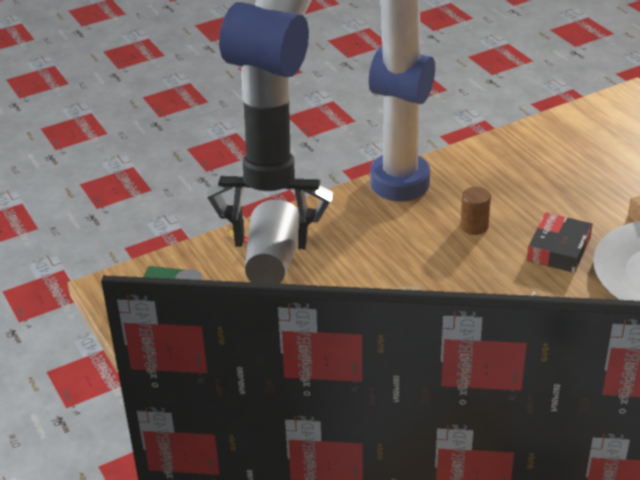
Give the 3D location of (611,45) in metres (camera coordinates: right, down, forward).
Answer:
(0.847, -0.565, 3.475)

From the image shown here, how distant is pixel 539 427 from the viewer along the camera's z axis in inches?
43.25

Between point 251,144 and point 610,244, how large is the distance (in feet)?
1.984

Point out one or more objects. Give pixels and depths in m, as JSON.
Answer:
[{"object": "box", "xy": [559, 242], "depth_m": 1.679}]

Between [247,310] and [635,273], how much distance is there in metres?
0.795

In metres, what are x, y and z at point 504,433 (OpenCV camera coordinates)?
(0.171, 0.179, 1.108)

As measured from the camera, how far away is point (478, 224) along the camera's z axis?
1.727 meters

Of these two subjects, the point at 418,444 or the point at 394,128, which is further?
the point at 394,128

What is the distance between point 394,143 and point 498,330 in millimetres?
767

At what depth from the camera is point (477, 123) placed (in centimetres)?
317.7

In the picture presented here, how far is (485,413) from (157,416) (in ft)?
1.018

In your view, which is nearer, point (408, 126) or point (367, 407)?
point (367, 407)

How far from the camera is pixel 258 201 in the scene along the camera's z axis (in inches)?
115.56

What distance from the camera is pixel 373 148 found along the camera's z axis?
309.9 centimetres

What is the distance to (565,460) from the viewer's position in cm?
112.3

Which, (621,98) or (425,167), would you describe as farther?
(621,98)

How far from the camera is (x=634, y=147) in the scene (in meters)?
1.903

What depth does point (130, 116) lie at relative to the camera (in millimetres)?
3247
